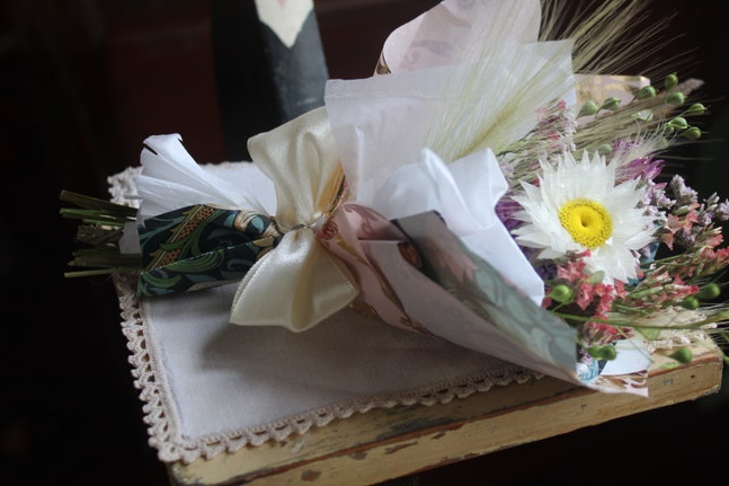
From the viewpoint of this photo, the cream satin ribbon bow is 617 mm away.
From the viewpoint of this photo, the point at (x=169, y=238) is 612 mm away.
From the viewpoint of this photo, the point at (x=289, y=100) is 724 mm away.
